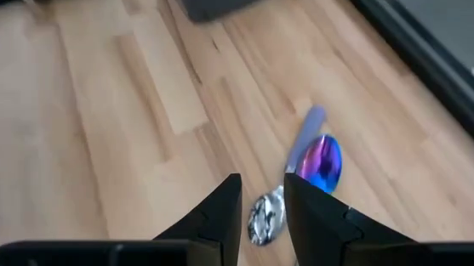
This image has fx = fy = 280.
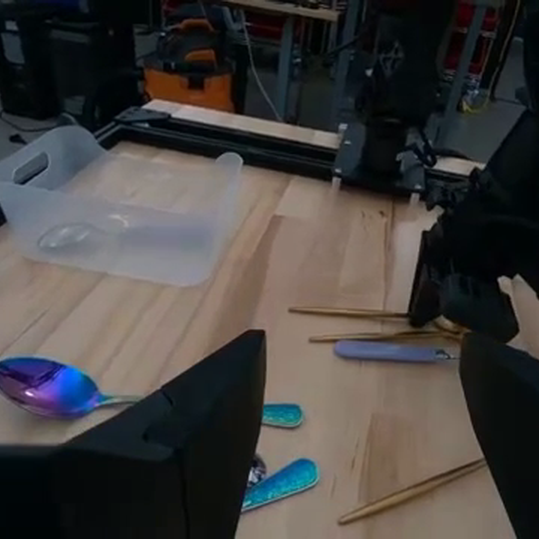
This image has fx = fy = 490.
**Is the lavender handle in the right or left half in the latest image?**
right

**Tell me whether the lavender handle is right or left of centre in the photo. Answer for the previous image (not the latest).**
right

